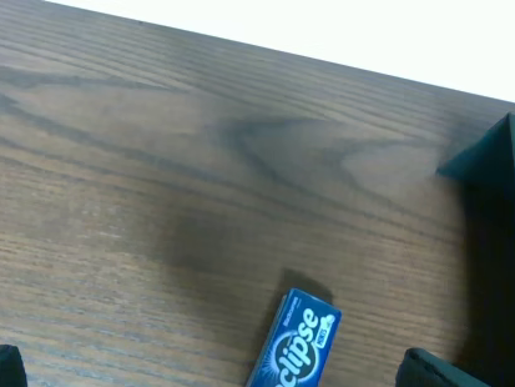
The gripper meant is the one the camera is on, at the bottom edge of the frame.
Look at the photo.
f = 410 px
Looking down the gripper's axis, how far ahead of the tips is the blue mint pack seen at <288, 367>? Something like 117 mm.
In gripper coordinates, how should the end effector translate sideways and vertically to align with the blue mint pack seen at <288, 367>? Move 51 mm right and 118 mm down.
